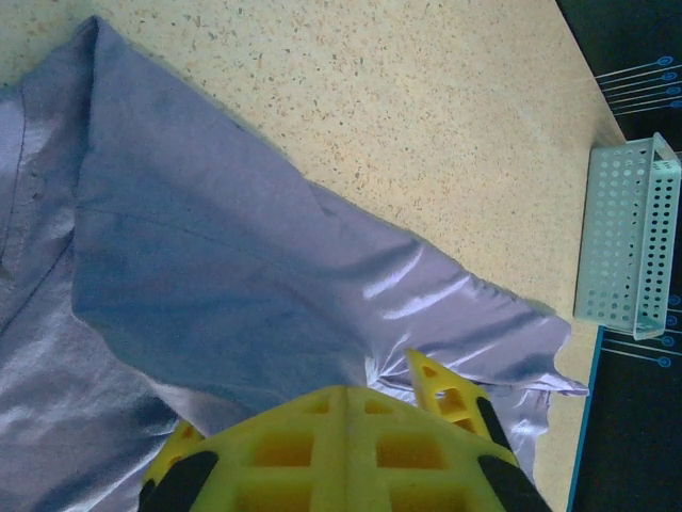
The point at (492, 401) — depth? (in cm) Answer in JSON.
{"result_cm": 46.2}
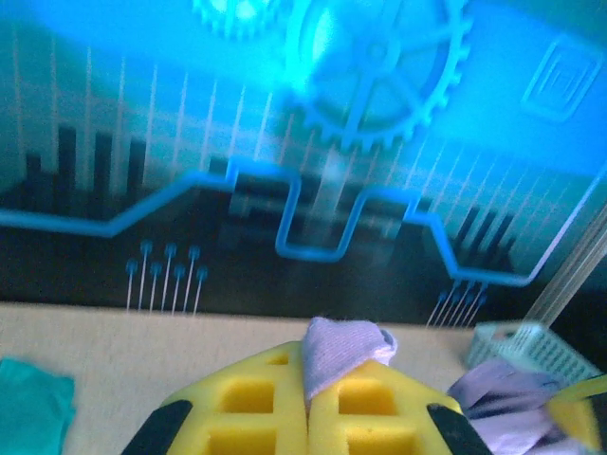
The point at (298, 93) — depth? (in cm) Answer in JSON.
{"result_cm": 51.7}
